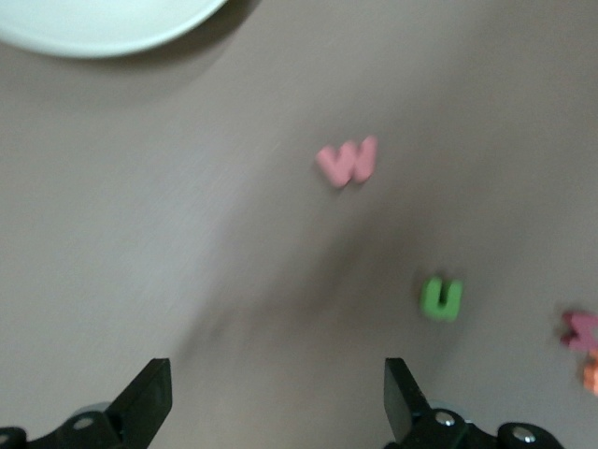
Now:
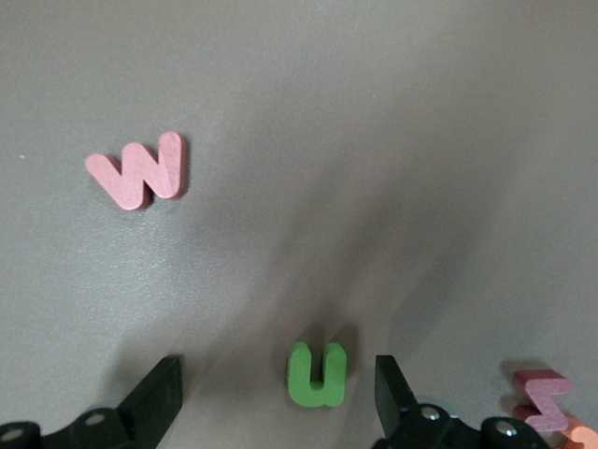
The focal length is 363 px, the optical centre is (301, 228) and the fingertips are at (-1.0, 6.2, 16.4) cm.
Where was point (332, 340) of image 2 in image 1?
[450, 278]
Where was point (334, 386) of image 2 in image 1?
[452, 308]
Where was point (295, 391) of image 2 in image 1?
[427, 310]
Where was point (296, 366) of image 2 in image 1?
[430, 291]
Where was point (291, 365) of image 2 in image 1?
[427, 290]
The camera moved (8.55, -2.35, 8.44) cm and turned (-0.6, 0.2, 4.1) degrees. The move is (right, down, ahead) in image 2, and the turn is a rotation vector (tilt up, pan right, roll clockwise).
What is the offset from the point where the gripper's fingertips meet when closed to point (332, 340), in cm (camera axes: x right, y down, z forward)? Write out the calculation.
In image 1: (450, 278)
Lens distortion: small
Corrected for the turn = (450, 278) rotated by (0.6, -0.2, -4.1) degrees = (451, 263)
Parallax in x = 451 − 332 = 119 px
Pixels from centre = 451 − 301 = 150 px
Depth = (focal length × move right − pixels from centre × move ahead) / parallax = (363 × 8.55 − 150 × 8.44) / 119 = (3103.65 − 1266) / 119 = 1837.65 / 119 = 15.4 cm
Right of the camera = (x − centre x) × depth / focal length = (332 − 301) × 15.4 / 363 = 1.3 cm
Down from the camera = (y − centre y) × depth / focal length = (340 − 228) × 15.4 / 363 = 4.8 cm
From the fingertips = (right, down, depth) − fingertips = (1.3, 4.8, 15.4) − (-1.0, 6.2, 16.4) = (2.3, -1.4, -1.0) cm
Would closing now pinch that exact spot? maybe
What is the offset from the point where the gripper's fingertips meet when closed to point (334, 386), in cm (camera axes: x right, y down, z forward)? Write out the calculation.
In image 1: (452, 308)
Lens distortion: small
Corrected for the turn = (452, 308) rotated by (0.6, -0.2, -4.1) degrees = (455, 293)
Parallax in x = 455 − 334 = 121 px
Pixels from centre = 455 − 301 = 154 px
Depth = (focal length × move right − pixels from centre × move ahead) / parallax = (363 × 8.55 − 154 × 8.44) / 121 = (3103.65 − 1299.76) / 121 = 1803.89 / 121 = 14.9 cm
Right of the camera = (x − centre x) × depth / focal length = (334 − 301) × 14.9 / 363 = 1.4 cm
Down from the camera = (y − centre y) × depth / focal length = (386 − 228) × 14.9 / 363 = 6.5 cm
From the fingertips = (right, down, depth) − fingertips = (1.4, 6.5, 14.9) − (-1.0, 6.2, 16.4) = (2.4, 0.3, -1.5) cm
Would closing now pinch that exact spot? maybe
